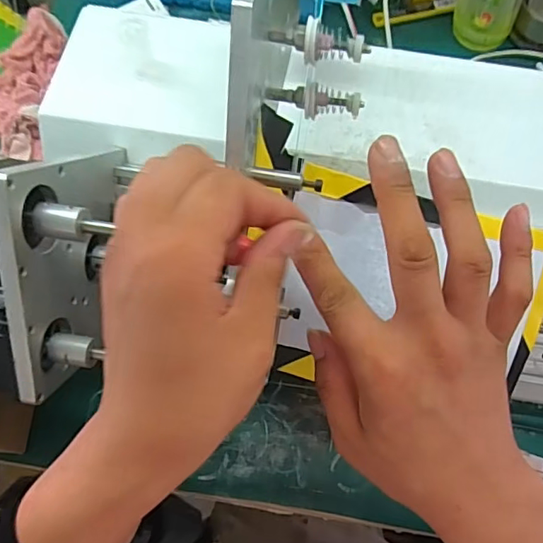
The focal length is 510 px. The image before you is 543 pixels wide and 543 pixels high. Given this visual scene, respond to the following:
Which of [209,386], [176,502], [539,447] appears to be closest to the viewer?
[209,386]

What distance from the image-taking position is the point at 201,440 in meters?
0.230

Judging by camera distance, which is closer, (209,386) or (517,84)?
(209,386)

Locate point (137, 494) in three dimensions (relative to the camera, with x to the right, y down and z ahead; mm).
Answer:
(-61, 104, 232)

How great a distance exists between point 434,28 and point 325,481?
0.525 m

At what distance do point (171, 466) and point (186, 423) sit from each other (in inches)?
1.06

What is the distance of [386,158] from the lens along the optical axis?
0.258 m

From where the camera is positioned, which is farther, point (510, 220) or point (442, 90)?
point (442, 90)

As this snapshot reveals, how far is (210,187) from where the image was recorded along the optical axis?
234mm

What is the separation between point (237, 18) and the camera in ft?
0.900

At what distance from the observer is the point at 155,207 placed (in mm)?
234

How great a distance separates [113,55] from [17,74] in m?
0.212

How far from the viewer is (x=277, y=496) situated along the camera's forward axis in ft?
1.274

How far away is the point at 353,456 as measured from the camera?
268mm

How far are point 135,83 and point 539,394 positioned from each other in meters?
0.413

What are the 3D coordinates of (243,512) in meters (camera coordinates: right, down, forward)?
(-0.028, 0.252, 0.509)

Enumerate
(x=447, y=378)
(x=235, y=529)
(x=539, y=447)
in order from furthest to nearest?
1. (x=235, y=529)
2. (x=539, y=447)
3. (x=447, y=378)

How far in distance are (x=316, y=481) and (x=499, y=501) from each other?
175mm

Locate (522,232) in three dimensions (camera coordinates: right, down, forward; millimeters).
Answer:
(129, -19, 256)

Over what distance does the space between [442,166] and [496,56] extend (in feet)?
1.445

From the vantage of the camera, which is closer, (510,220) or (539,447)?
(510,220)

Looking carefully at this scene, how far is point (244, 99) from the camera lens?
0.287 m

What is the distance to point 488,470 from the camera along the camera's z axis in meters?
0.252
